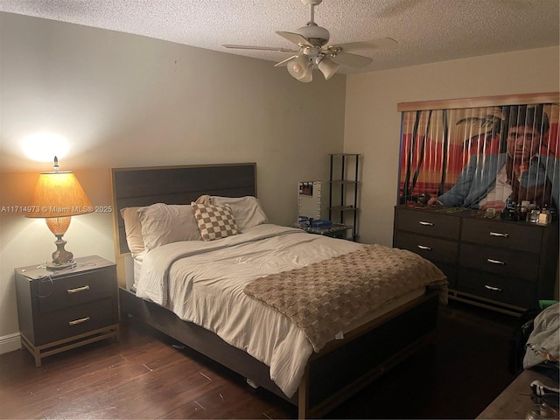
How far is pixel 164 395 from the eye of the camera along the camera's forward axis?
246 centimetres

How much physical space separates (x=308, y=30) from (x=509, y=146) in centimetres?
259

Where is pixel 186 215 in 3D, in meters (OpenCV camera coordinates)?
(-0.78, 0.05, 3.49)

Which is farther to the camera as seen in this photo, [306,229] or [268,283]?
[306,229]

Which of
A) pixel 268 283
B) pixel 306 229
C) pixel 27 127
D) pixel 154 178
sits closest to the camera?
pixel 268 283

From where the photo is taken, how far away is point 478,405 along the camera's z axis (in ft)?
7.93

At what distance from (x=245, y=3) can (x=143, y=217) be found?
176 cm

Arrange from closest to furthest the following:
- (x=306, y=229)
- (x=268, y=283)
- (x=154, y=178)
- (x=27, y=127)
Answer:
(x=268, y=283) < (x=27, y=127) < (x=154, y=178) < (x=306, y=229)

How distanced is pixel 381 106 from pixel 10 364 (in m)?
4.28

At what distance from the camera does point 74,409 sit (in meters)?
2.32

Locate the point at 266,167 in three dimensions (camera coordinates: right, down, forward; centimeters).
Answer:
(-15, -46, 452)

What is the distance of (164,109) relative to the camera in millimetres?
3625

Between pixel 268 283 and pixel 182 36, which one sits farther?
pixel 182 36

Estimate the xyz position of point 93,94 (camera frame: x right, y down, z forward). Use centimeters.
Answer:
(-143, -88, 320)

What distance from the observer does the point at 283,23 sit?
2998mm

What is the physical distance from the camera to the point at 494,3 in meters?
2.56

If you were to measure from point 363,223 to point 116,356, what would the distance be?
331 centimetres

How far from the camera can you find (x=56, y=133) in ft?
10.0

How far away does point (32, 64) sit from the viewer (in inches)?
114

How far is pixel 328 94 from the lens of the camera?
4.99 m

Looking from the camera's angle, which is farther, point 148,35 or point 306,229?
point 306,229

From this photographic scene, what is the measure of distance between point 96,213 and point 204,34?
1665 mm

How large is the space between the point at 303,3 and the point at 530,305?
120 inches
